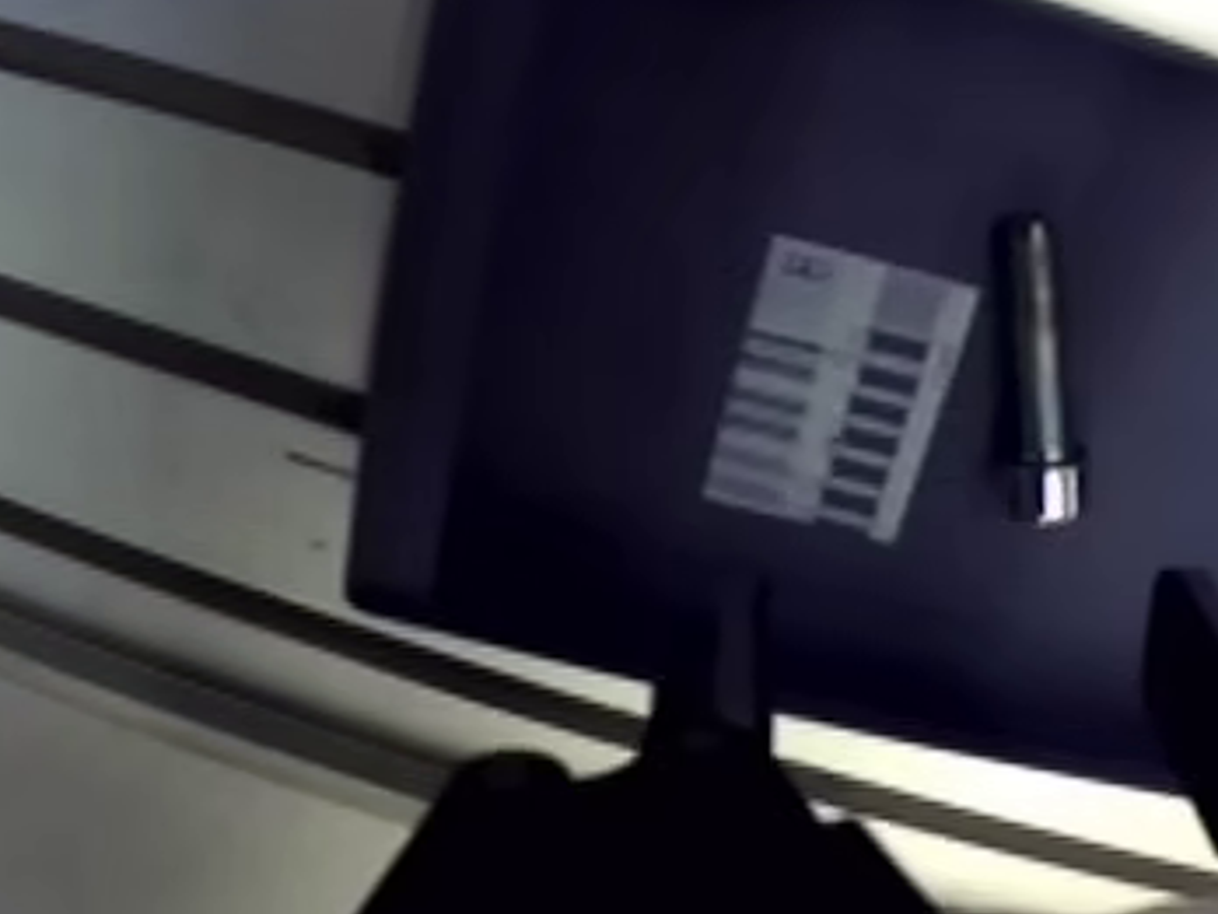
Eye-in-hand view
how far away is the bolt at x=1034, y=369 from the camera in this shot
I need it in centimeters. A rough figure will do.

~22 cm.

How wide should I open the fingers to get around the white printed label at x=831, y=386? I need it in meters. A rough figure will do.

~0.04 m.

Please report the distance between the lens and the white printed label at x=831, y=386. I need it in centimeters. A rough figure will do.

~23 cm.

